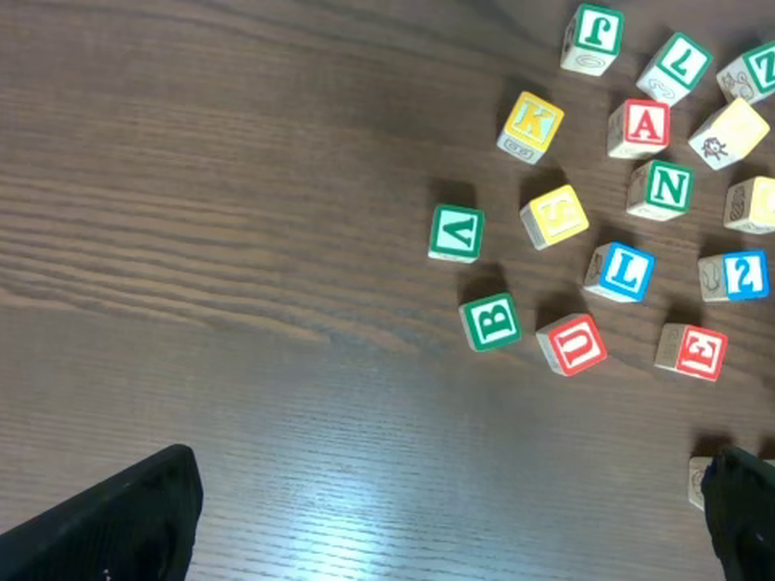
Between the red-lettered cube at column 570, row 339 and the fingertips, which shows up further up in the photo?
The red-lettered cube at column 570, row 339.

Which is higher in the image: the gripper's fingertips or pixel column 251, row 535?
The gripper's fingertips.

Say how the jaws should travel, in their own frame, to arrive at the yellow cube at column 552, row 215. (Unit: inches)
right 2.6, down 1.1, forward 9.6

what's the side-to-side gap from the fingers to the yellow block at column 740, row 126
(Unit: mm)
right 191

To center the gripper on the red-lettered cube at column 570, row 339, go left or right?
right

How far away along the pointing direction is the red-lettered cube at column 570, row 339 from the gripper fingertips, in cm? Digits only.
20.8

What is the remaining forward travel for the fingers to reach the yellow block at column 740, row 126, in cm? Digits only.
28.2

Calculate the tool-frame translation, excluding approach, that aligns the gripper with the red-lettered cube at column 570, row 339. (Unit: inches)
right 3.0, down 3.8

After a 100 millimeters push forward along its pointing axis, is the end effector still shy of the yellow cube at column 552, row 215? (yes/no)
Yes.

